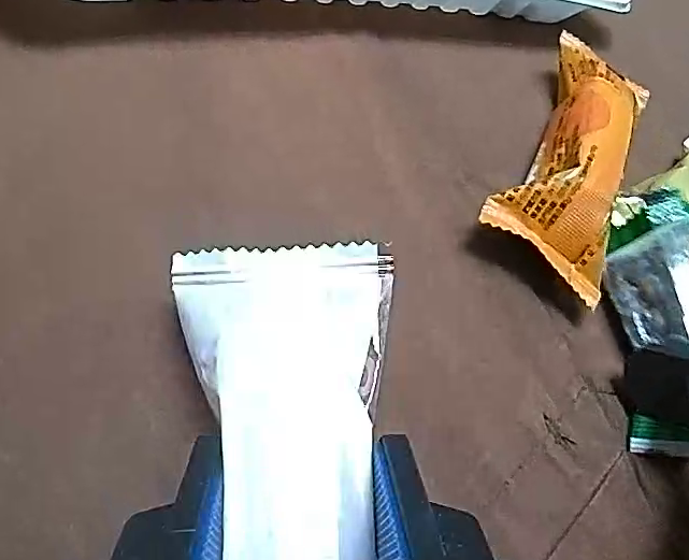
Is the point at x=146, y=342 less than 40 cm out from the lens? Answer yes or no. yes
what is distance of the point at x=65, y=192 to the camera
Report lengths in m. From the lens, the point at x=65, y=192 is about 0.185 m away.
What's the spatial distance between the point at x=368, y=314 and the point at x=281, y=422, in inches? The actual distance between the point at x=368, y=314 and the point at x=281, y=422 is close to 1.3 in.
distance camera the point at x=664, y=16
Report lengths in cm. The distance between the lens and the point at x=664, y=16 is 40.0 cm.
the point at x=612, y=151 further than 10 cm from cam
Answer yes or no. yes
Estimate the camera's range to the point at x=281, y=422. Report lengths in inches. In camera coordinates, the point at x=281, y=422 has a depth of 4.9 in.
